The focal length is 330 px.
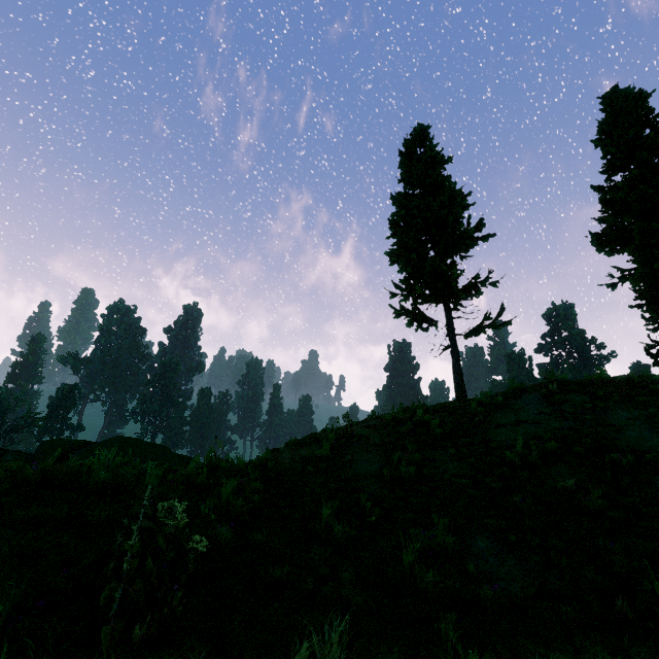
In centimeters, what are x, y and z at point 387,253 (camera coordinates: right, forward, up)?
(293, 1661, 381)

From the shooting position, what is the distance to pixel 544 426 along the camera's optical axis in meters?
8.07

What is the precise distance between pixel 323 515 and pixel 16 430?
304 feet

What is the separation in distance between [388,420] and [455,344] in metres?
5.52

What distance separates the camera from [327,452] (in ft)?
27.6

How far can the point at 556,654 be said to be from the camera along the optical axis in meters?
2.28

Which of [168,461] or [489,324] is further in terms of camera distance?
[489,324]

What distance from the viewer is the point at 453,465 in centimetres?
724

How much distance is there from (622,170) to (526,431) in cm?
1790

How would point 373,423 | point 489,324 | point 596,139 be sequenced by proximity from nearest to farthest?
1. point 373,423
2. point 489,324
3. point 596,139

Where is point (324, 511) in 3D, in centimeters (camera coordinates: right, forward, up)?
(-6, 446, -246)

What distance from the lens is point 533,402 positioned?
380 inches

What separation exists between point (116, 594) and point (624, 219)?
2196 cm

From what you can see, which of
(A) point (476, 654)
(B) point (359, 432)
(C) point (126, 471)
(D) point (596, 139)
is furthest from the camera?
(D) point (596, 139)

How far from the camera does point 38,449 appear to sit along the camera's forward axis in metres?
9.70

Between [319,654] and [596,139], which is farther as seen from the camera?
[596,139]

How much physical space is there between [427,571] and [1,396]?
96.0 m

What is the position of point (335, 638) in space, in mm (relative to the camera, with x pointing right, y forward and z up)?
(31, 1806, -1696)

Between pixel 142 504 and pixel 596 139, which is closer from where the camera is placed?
pixel 142 504

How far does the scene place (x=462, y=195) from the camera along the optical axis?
16422 millimetres

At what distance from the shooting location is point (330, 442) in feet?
29.6

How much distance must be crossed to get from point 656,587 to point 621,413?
6.58 meters

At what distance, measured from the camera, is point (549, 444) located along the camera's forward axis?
689 centimetres
